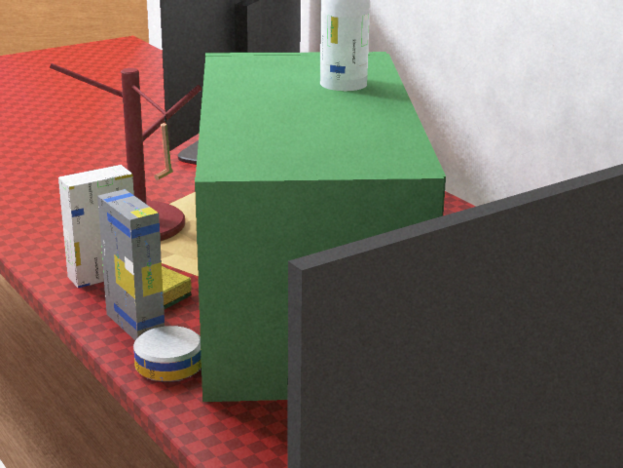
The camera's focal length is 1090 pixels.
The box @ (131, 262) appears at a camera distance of 137 centimetres.
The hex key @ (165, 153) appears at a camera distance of 153 centimetres.
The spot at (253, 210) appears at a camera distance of 120 centimetres.
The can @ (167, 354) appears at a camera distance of 133 centimetres.
